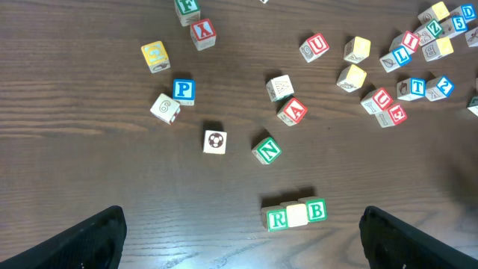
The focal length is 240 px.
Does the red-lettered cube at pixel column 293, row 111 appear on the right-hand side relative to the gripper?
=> yes
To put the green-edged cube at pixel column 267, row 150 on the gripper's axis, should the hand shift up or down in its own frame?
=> down
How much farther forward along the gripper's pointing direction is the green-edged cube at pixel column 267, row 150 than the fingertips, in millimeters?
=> 237
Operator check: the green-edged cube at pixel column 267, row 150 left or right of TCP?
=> right
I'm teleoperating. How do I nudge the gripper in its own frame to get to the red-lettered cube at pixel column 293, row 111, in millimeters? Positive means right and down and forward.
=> (79, 58, 274)
